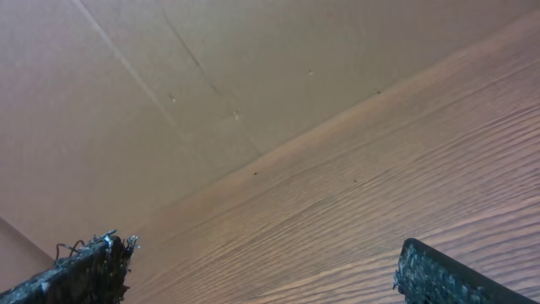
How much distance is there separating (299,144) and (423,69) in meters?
0.291

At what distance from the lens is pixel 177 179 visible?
0.719 metres

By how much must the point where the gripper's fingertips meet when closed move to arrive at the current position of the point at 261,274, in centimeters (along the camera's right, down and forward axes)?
(-0.8, 12.5, 25.7)

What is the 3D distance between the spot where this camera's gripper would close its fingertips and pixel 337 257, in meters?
0.243

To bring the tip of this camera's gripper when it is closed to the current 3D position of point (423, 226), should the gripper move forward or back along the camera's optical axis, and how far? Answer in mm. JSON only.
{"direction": "forward", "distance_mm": 182}

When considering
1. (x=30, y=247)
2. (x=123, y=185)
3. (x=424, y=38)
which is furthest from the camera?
(x=30, y=247)

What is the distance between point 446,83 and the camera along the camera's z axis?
1.508 ft

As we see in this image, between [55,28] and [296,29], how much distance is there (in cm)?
51.3

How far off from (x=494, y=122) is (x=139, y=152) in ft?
2.309

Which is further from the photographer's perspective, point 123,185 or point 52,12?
point 123,185

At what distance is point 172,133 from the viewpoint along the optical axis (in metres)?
0.663

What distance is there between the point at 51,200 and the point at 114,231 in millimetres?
198

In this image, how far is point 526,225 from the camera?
22.6 centimetres

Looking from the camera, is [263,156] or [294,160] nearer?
[294,160]

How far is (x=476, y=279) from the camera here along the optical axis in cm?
6.5

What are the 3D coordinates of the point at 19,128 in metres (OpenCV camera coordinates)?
(-0.634, -0.056, 0.693)

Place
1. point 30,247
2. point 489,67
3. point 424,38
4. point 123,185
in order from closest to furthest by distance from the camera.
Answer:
point 489,67, point 424,38, point 123,185, point 30,247

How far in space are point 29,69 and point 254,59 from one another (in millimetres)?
523

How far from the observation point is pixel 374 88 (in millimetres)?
577

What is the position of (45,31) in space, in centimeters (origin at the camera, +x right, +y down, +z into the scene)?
(-47.7, -25.6, 58.3)

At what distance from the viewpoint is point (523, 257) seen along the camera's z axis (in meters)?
0.210

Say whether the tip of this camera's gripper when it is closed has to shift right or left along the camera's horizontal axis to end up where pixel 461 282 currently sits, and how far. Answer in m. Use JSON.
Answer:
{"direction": "right", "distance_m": 0.048}

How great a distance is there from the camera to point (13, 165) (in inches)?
29.36

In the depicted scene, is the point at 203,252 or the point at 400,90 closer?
the point at 203,252

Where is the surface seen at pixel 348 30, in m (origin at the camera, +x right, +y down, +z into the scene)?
(0.157, -0.235, 0.533)

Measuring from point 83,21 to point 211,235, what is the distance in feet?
1.687

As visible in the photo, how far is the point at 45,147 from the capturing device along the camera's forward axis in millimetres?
711
